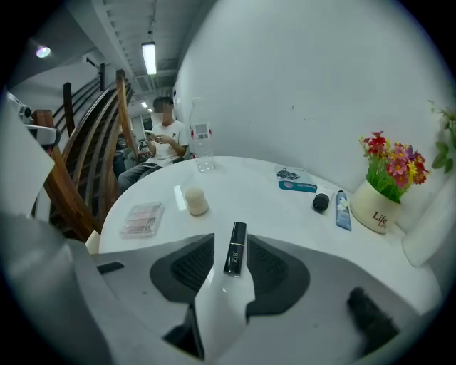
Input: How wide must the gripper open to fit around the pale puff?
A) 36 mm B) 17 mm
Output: A
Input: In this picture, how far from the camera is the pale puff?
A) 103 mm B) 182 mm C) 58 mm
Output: B
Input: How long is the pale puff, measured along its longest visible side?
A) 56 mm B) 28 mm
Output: A
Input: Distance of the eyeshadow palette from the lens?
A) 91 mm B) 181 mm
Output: B
